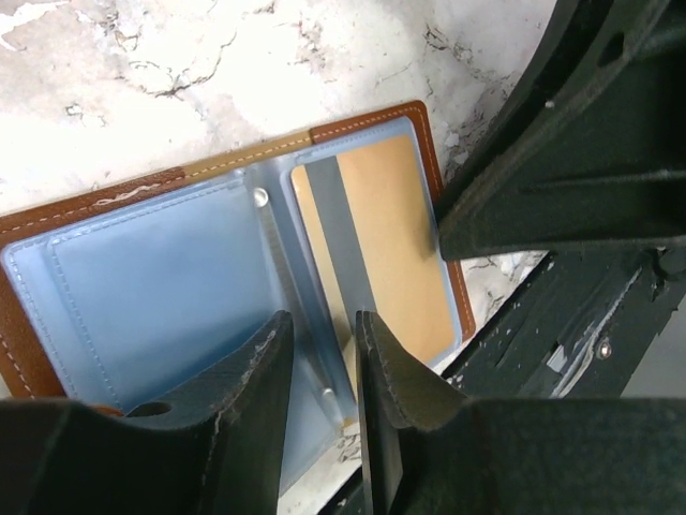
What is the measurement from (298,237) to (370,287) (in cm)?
3.4

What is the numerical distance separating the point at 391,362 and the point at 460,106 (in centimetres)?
14.0

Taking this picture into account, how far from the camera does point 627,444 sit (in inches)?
1.24

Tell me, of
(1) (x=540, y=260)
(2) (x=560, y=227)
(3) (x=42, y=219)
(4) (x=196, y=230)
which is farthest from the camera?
(1) (x=540, y=260)

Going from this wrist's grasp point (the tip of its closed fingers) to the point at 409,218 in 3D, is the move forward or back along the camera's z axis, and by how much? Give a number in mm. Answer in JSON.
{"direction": "forward", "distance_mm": 29}

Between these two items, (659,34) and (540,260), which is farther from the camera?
(540,260)

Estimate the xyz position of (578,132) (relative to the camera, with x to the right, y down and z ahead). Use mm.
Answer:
(73, -39, 142)

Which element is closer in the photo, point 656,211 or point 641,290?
point 656,211

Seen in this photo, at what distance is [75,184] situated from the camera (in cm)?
11.9

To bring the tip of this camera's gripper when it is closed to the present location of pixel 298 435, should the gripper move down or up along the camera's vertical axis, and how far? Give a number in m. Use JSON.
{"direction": "down", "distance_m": 0.040}

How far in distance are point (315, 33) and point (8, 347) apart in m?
0.129

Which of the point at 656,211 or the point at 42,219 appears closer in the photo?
the point at 42,219

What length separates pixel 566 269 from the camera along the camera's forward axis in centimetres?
25.8

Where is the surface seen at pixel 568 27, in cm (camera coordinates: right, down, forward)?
(7.3, -7.4, 14.8)

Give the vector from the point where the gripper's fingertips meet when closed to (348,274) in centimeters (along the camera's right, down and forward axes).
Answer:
(0.7, -1.5, 1.4)

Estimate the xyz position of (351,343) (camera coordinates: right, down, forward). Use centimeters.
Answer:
(0.3, 3.1, 16.5)

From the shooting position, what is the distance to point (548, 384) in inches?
9.96

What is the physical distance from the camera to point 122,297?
123 millimetres

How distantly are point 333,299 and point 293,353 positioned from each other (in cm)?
2.5

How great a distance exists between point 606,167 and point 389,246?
76 millimetres

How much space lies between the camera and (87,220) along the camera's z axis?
11.8 centimetres

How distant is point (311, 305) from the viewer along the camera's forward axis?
15.7 cm

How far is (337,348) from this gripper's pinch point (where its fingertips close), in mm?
18

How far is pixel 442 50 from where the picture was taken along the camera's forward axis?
0.191 m

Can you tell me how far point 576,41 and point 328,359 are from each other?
134mm

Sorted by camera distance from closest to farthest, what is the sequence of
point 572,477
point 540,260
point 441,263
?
point 572,477 < point 441,263 < point 540,260

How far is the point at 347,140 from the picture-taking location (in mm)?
161
